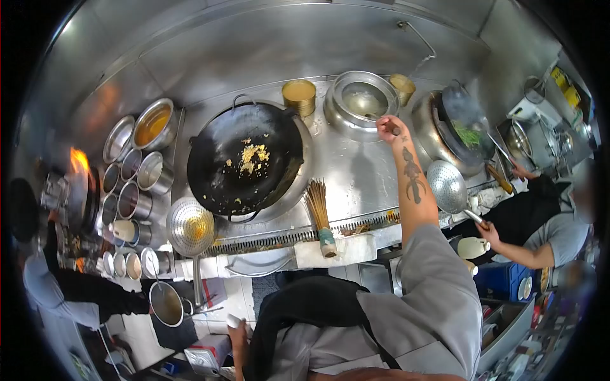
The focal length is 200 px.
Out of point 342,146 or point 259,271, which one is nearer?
point 259,271

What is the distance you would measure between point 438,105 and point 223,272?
50.50 inches

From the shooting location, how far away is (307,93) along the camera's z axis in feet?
2.63

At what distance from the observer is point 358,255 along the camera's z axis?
66.3 cm

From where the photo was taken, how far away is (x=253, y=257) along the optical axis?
65.9cm

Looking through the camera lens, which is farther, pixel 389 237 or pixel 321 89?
pixel 321 89

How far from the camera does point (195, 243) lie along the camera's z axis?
2.300 feet

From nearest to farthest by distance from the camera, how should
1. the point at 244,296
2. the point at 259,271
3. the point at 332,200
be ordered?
the point at 259,271, the point at 332,200, the point at 244,296

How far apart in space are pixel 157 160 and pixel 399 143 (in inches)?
37.09

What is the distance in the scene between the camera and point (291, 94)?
2.563ft

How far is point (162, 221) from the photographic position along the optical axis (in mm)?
707

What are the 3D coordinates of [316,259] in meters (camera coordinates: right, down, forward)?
(0.033, 0.225, 0.643)

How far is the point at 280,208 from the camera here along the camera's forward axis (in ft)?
2.51

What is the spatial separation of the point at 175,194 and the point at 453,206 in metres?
1.35

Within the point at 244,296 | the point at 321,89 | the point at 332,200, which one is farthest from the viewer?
the point at 244,296

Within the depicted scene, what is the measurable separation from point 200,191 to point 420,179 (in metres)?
0.69

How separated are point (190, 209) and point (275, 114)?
530mm

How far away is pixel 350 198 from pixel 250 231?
1.420 feet

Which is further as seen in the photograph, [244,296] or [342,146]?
[244,296]

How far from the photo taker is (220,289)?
4.147 ft

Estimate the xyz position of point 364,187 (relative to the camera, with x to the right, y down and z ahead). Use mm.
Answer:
(249, -26, 817)

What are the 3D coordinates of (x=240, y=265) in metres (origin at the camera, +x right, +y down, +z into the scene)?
(-0.244, 0.262, 0.652)

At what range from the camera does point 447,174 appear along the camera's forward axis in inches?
29.96
